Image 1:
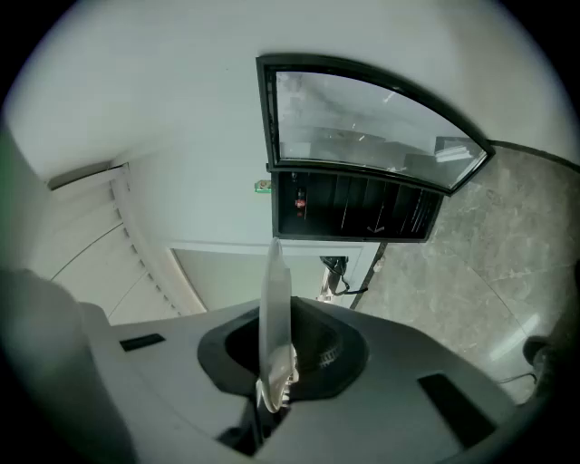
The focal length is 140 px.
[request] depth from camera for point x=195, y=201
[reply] 40.1 inches.
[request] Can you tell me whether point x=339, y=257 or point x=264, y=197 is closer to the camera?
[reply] Point x=264, y=197.
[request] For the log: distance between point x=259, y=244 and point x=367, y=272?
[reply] 45.4 inches.
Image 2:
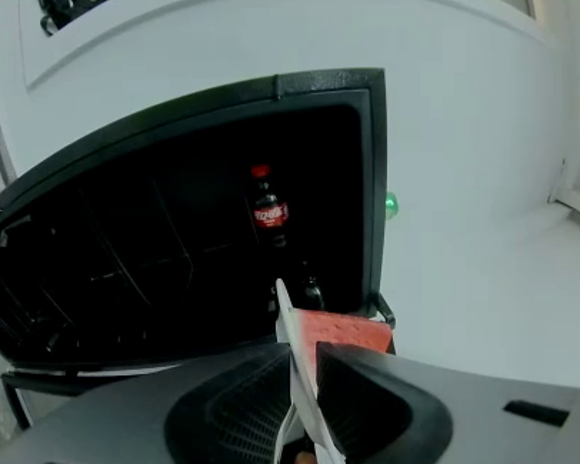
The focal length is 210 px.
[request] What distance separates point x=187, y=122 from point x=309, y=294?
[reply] 12.6 inches.
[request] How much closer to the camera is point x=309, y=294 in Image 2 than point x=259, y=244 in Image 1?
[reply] 33.4 inches.
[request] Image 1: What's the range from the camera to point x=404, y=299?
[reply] 34.3 inches.
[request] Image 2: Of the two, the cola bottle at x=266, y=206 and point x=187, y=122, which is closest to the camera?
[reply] Point x=187, y=122.
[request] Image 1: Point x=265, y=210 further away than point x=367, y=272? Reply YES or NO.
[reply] NO.
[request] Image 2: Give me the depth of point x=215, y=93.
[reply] 7.0 inches.
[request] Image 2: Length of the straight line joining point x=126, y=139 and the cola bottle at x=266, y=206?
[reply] 8.5 inches.
